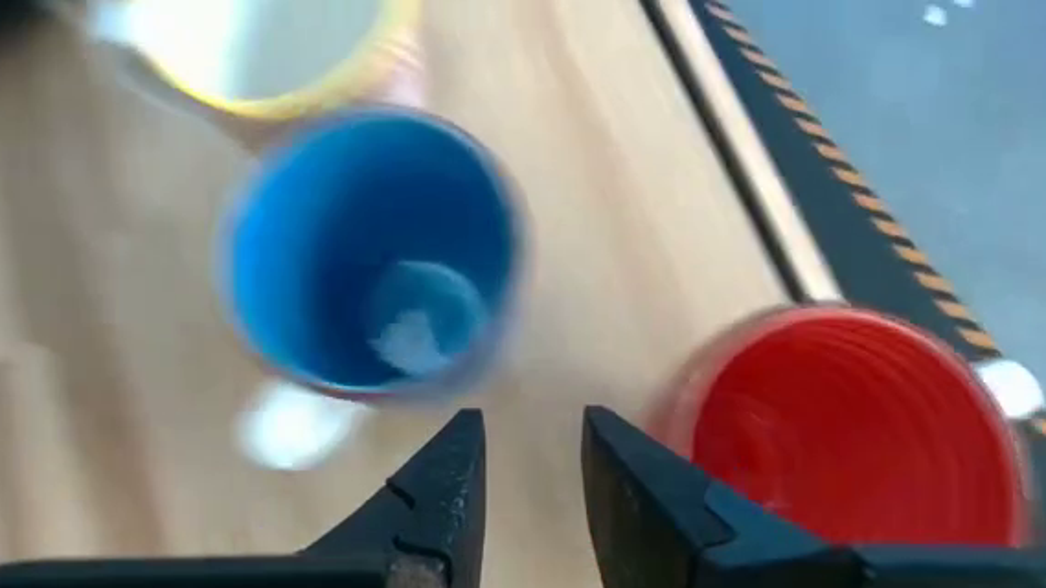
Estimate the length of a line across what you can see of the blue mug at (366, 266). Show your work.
Physical span ≈ 8.2 cm
Opposite edges: (235, 324), (513, 202)
Span in pixels = √((513 − 235)² + (324 − 202)²) = 304 px
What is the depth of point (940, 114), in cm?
121.9
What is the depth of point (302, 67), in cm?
30.2
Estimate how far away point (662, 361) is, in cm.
25.4
